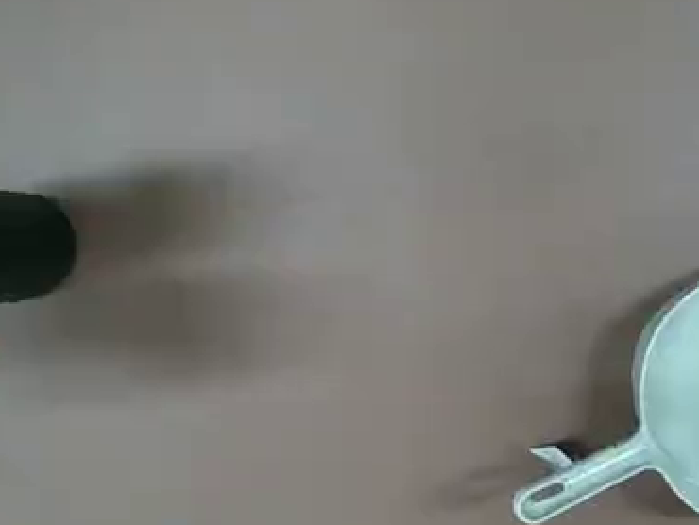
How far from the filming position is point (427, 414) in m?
0.665

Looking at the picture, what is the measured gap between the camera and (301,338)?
2.230 feet

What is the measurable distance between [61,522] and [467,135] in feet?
1.728

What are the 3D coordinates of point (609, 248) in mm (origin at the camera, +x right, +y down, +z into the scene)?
(234, -13, 640)

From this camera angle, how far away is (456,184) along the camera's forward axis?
65.7cm

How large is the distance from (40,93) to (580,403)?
0.563 metres

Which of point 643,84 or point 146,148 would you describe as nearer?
point 643,84

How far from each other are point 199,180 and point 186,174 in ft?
0.042

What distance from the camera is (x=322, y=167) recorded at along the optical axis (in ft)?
2.206

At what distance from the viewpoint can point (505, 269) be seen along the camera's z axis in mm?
653

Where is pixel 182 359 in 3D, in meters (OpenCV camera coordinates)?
(-0.153, 0.091, 0.695)

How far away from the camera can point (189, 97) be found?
68.6 cm

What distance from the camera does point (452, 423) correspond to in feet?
2.174

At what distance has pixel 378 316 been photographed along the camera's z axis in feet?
2.196

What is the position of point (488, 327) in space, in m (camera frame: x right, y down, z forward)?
(0.127, 0.059, 0.656)

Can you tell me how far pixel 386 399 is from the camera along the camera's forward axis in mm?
670

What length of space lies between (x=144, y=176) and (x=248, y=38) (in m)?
0.155

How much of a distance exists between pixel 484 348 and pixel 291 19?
1.112 feet

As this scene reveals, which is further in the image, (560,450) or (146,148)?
(146,148)

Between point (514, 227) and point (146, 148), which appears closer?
point (514, 227)

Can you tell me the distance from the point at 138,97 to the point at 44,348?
24.8 centimetres
